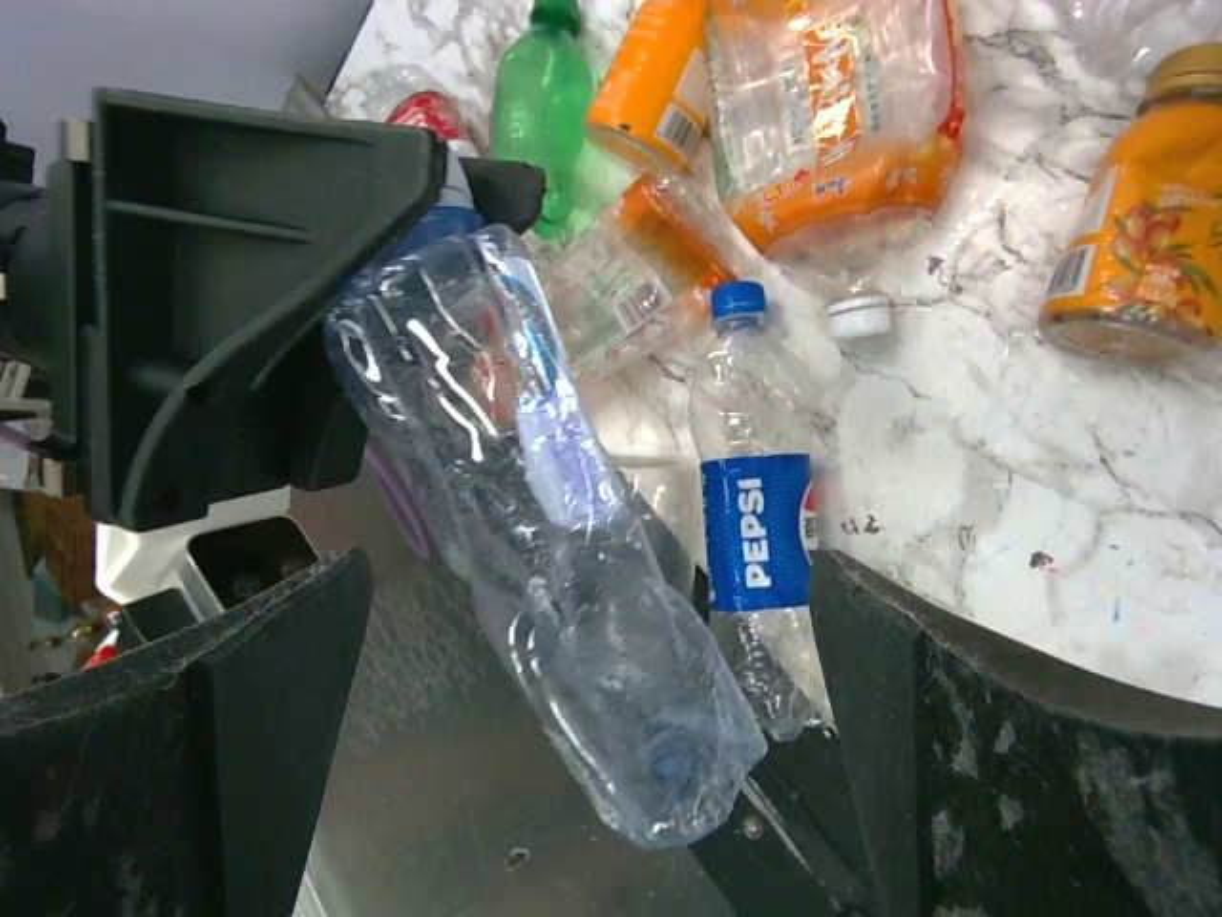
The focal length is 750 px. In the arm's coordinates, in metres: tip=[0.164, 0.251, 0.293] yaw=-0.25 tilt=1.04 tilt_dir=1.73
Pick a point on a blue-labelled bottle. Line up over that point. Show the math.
Blue-labelled bottle: pixel (749, 396)
Spot straight below the gripper: (616, 558)
Gap right in the picture ≈ -0.091 m, after correcting for the viewing angle (in raw pixels, the point is right of the landing spot)
Gap up in the picture ≈ 0.069 m
Picture right, in the arm's axes = (cos(yaw), sin(yaw)) = (cos(-0.25), sin(-0.25)) = (0.969, -0.247)
Picture up, in the arm's axes = (-sin(yaw), cos(yaw)) = (0.247, 0.969)
Move = gap right · picture right + gap up · picture up = -0.091 · (0.969, -0.247) + 0.069 · (0.247, 0.969) = (-0.071, 0.089) m
Goal = tip + move = (0.164, 0.251) + (-0.071, 0.089) = (0.093, 0.340) m
Distance to move = √((-0.071)² + 0.089²) = 0.114 m
Lined up before moving (within 0.02 m)? 0.114 ≥ 0.02, so no
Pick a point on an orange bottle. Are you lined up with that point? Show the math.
Orange bottle: pixel (1135, 285)
Spot straight below the gripper: (616, 558)
Gap right in the picture ≈ 0.095 m
Gap up in the picture ≈ 0.088 m
Picture right, in the arm's axes = (cos(yaw), sin(yaw)) = (cos(-0.25), sin(-0.25)) = (0.969, -0.247)
Picture up, in the arm's axes = (-sin(yaw), cos(yaw)) = (0.247, 0.969)
Move = gap right · picture right + gap up · picture up = 0.095 · (0.969, -0.247) + 0.088 · (0.247, 0.969) = (0.114, 0.062) m
Goal = tip + move = (0.164, 0.251) + (0.114, 0.062) = (0.278, 0.313) m
Distance to move = √(0.114² + 0.062²) = 0.130 m
Lined up (within 0.02 m)? 0.130 ≥ 0.02, so no
